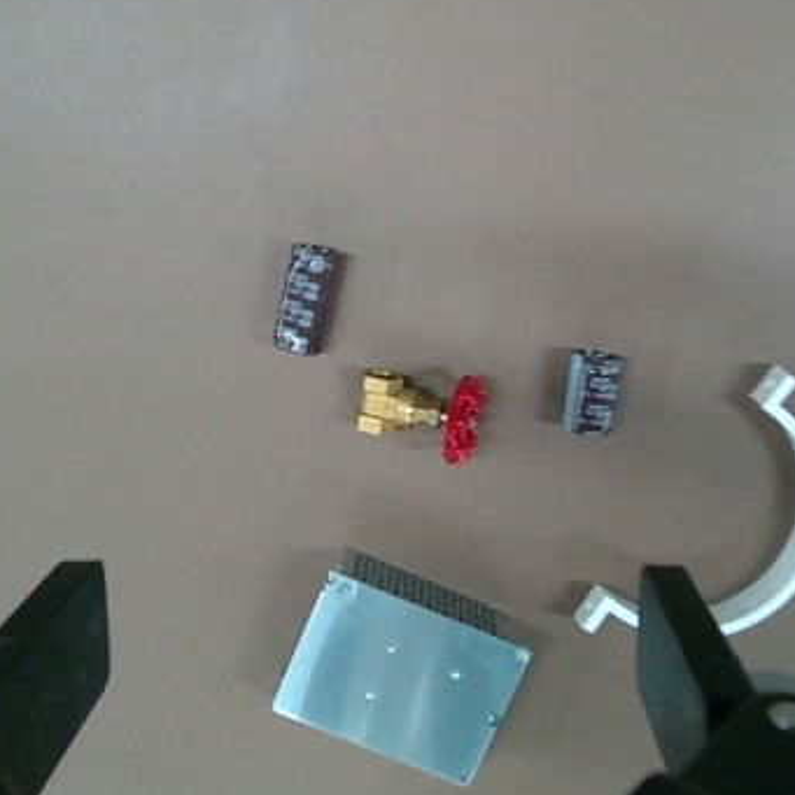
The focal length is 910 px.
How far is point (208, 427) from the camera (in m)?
0.558
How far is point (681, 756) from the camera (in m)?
0.124
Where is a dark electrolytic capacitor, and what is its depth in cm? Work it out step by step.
Position in the image: (595, 369)
Opposite edges: (587, 435), (597, 350)
Apparent size = sqrt((597 - 587)^2 + (435 - 350)^2) = 86 px
True size ≈ 5.0 cm
Depth = focal length * true size / apparent size = 910 * 5.0 / 86 = 52.9 cm
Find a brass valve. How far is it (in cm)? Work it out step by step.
Position in the image: (392, 404)
Opposite edges: (362, 402), (441, 402)
Apparent size = 441 - 362 = 79 px
True size ≈ 4.7 cm
Depth = focal length * true size / apparent size = 910 * 4.7 / 79 = 54.1 cm
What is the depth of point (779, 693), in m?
0.107
